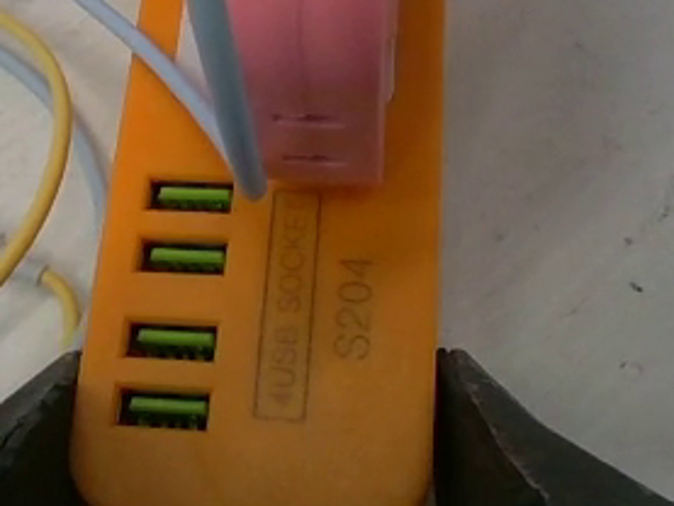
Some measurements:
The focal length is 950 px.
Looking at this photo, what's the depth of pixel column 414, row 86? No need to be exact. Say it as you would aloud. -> Fourteen centimetres
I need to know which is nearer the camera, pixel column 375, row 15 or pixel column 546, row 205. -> Pixel column 375, row 15
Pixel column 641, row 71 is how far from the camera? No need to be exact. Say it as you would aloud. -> Seventeen centimetres
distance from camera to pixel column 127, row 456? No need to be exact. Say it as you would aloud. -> Twelve centimetres
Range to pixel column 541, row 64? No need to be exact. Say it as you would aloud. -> Eighteen centimetres
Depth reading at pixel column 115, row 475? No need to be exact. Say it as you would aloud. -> Twelve centimetres
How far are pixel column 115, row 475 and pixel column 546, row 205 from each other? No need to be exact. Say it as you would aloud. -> Nine centimetres
